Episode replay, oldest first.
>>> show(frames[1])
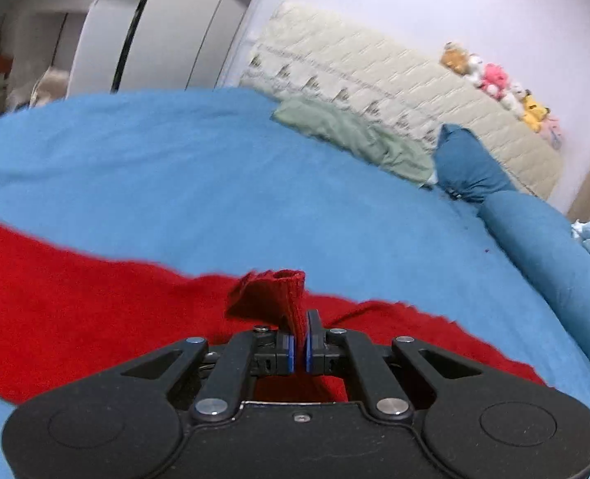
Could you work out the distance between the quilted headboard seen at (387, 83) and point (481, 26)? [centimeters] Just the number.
78.3
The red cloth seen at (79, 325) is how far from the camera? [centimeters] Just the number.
14.1
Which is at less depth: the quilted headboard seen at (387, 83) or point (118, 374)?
point (118, 374)
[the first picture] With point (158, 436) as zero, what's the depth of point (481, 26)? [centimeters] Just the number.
113.7
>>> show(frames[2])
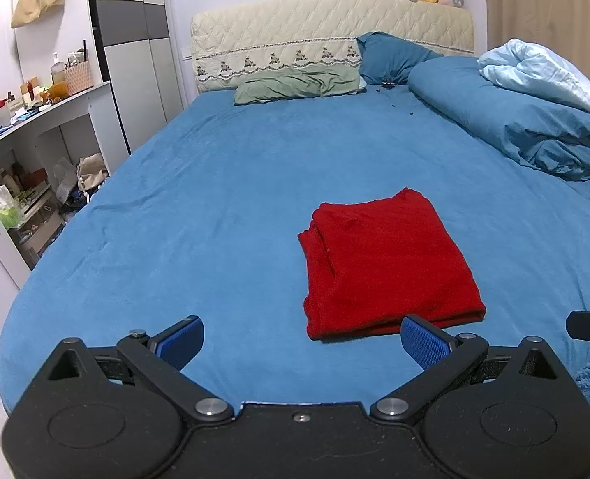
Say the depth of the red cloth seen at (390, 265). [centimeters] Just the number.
39.5
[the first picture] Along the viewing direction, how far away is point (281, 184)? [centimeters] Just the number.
44.6
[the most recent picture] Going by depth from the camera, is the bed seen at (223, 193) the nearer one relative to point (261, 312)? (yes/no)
No.
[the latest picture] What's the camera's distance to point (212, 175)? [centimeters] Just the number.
74.5
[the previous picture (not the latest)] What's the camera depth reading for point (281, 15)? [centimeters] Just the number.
126.0
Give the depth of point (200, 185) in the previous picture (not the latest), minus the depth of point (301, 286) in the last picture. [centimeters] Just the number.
-6.8
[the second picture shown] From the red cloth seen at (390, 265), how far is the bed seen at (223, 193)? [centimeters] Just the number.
41.6
